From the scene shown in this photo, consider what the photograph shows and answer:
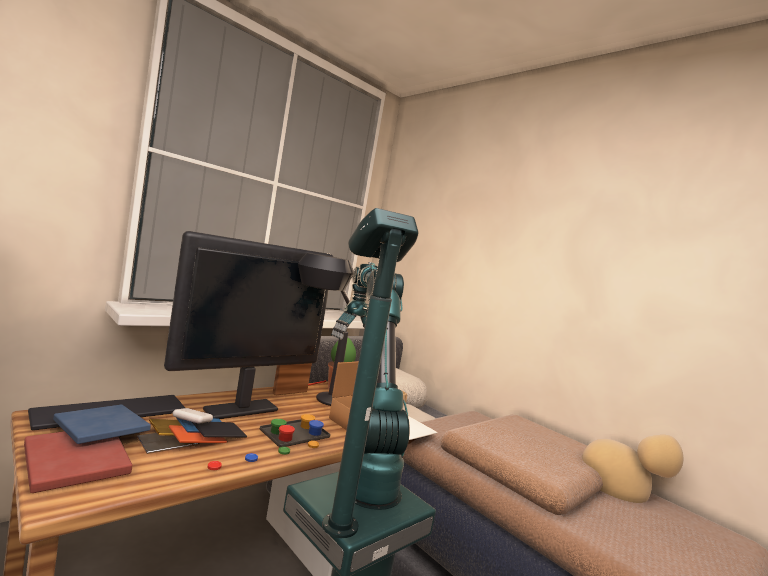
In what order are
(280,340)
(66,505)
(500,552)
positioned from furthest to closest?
(280,340), (500,552), (66,505)

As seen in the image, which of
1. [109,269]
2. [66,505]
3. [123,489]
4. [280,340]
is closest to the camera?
[66,505]

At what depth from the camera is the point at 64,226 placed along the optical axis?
185.6cm

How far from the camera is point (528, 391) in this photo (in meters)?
2.15

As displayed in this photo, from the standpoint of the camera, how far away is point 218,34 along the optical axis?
205.2 cm

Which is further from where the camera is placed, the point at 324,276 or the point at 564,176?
the point at 564,176

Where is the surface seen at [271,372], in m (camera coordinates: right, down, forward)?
(-0.718, 0.539, 2.692)

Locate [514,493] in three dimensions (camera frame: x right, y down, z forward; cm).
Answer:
(46.8, 73.6, 151.2)

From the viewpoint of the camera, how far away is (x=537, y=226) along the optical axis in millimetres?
2186

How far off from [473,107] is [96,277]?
2221 millimetres

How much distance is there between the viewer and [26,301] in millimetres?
1814

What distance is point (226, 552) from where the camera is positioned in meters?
1.95

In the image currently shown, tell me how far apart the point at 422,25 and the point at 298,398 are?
1.88 m

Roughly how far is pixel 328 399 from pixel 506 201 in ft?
4.64

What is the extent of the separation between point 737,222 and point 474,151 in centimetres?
133.6

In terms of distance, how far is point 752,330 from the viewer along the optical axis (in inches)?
61.01

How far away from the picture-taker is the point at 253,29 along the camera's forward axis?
2.15m

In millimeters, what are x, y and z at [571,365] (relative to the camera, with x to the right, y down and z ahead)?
(892, 369, 2008)

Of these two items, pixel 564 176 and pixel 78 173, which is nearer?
pixel 78 173

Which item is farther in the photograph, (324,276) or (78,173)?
(78,173)

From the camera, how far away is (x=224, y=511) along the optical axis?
87.74 inches

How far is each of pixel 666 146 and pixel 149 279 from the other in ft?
7.91

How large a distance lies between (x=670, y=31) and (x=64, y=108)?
2.56m
